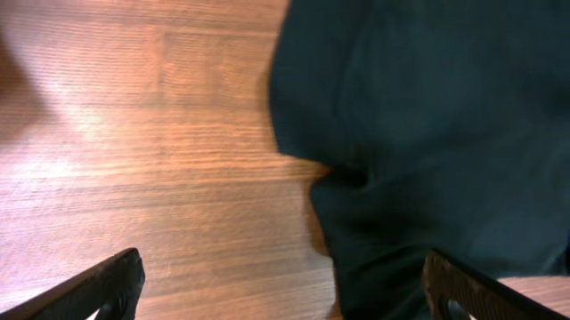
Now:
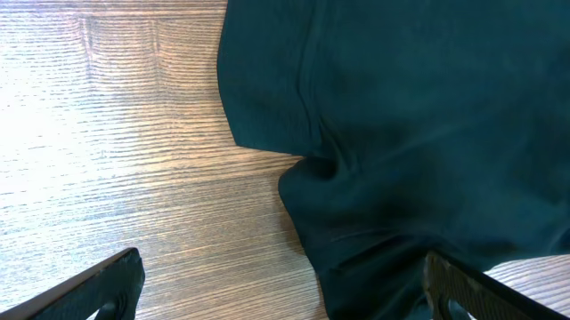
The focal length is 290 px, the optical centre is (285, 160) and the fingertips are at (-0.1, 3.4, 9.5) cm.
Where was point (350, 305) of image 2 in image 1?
[363, 306]
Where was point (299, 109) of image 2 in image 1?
[335, 125]
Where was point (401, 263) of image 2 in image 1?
[411, 271]
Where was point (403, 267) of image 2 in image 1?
[415, 273]
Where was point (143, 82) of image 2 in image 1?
[203, 91]
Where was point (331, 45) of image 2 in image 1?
[367, 71]
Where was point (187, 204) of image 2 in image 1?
[229, 201]
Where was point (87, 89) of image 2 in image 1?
[156, 94]
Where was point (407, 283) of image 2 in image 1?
[417, 288]
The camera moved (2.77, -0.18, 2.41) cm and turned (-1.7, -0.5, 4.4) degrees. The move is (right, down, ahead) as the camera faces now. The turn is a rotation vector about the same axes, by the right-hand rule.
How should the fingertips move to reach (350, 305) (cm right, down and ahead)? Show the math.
Same point in image 1: (363, 306)
Lens distortion: small
Without the rotation = (363, 306) rotated by (1.7, 0.5, -4.4) degrees = (375, 289)
Disparity in x = 375 - 350 = 25 px
Pixels from centre = 375 - 285 = 90 px
Depth = (focal length · move right - pixels from centre · move ahead) / disparity = (290 · 2.77 - 90 · 2.41) / 25 = (803.3 - 216.9) / 25 = 586.4 / 25 = 23.5 cm
Right of the camera = (x - centre x) · depth / focal length = (350 - 285) · 23.5 / 290 = 5.3 cm
Down from the camera = (y - centre y) · depth / focal length = (305 - 160) · 23.5 / 290 = 11.8 cm
Offset = (right, down, depth) - fingertips = (5.3, 11.8, 23.5) - (-0.1, 3.4, 9.5) = (5.4, 8.4, 14.0) cm
Between the fingers? no
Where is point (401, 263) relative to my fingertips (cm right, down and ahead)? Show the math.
Same point in image 1: (411, 271)
Lens distortion: small
Without the rotation = (411, 271) rotated by (1.7, 0.5, -4.4) degrees = (420, 252)
Disparity in x = 420 - 401 = 19 px
Pixels from centre = 420 - 285 = 135 px
Depth = (focal length · move right - pixels from centre · move ahead) / disparity = (290 · 2.77 - 135 · 2.41) / 19 = (803.3 - 325.35) / 19 = 477.95 / 19 = 25.2 cm
Right of the camera = (x - centre x) · depth / focal length = (401 - 285) · 25.2 / 290 = 10.1 cm
Down from the camera = (y - centre y) · depth / focal length = (263 - 160) · 25.2 / 290 = 9.0 cm
Offset = (right, down, depth) - fingertips = (10.1, 9.0, 25.2) - (-0.1, 3.4, 9.5) = (10.2, 5.6, 15.7) cm
Between the fingers? no
